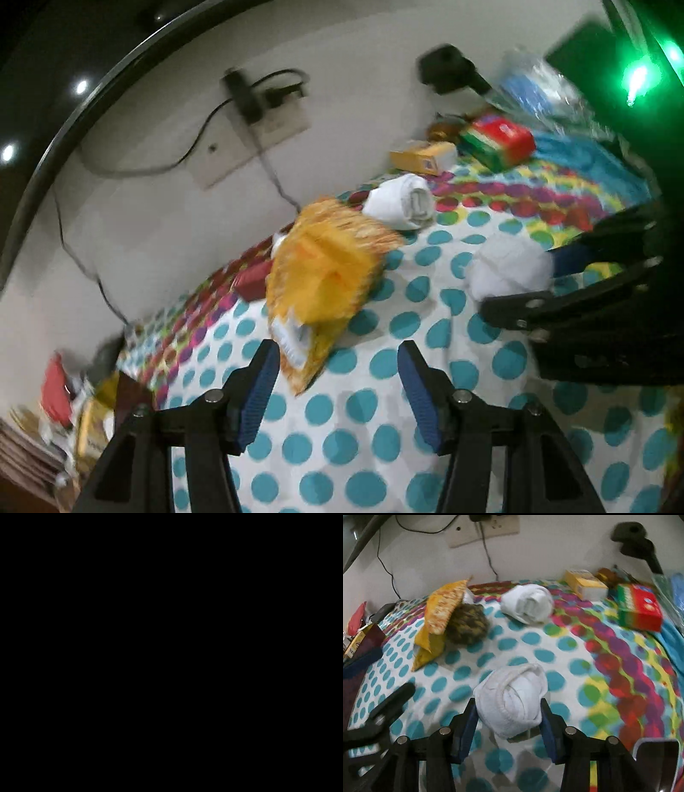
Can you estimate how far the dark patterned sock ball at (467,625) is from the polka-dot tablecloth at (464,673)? ~0.058m
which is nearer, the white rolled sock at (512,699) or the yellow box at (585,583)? Going with the white rolled sock.
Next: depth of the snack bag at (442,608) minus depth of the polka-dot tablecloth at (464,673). Just about -0.039m.
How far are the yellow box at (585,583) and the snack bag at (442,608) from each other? My estimate is 0.219m.
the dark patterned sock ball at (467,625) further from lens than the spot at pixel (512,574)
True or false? False
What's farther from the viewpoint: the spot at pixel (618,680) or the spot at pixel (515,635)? I'd go with the spot at pixel (515,635).
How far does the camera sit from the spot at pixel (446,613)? 0.126m.
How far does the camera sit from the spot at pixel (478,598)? It's 0.289m away.
